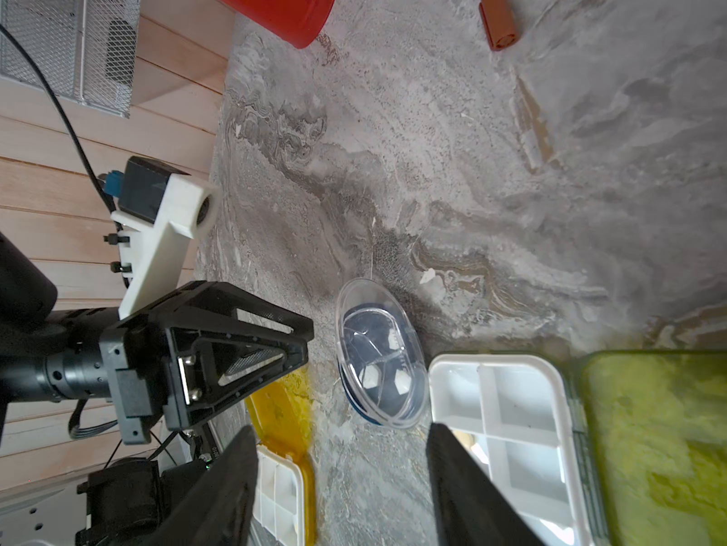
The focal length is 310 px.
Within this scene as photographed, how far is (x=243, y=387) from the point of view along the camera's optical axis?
18.0cm

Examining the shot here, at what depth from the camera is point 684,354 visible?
4.78 inches

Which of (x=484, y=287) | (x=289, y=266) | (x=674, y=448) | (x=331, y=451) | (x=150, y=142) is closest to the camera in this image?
(x=674, y=448)

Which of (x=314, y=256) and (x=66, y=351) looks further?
(x=314, y=256)

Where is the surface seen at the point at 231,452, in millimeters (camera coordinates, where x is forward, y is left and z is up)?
(79, 35, -44)

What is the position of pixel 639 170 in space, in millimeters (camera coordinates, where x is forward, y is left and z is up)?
(133, -114, 40)

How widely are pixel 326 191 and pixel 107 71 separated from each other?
332mm

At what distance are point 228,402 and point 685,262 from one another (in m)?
0.224

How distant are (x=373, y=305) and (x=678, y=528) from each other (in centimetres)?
16.5

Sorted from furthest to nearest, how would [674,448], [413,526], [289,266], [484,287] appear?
[289,266] → [413,526] → [484,287] → [674,448]

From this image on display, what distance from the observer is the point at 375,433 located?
0.750ft

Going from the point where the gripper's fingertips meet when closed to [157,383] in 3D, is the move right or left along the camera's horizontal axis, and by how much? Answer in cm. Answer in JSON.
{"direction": "left", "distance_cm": 10.6}

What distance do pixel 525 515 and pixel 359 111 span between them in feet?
0.871

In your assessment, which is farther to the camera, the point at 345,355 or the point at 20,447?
the point at 20,447

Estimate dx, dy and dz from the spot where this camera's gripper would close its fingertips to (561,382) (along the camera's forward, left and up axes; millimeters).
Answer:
(41, -90, 6)

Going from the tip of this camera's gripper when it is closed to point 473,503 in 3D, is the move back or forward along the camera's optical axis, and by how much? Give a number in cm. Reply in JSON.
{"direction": "back", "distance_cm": 2.9}

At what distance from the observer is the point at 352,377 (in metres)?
0.222

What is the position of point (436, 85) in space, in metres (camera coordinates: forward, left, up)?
(0.204, -0.048, 0.116)

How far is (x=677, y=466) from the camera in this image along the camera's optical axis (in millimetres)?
121

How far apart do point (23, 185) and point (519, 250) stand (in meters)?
0.607

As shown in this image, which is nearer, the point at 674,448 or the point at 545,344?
the point at 674,448

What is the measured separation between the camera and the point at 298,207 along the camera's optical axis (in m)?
0.316

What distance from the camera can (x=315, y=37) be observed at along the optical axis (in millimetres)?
308

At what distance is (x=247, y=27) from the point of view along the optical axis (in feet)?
1.413

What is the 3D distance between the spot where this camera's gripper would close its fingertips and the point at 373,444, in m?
0.151

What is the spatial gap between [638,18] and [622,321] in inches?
4.70

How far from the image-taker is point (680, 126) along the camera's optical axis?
12.5 cm
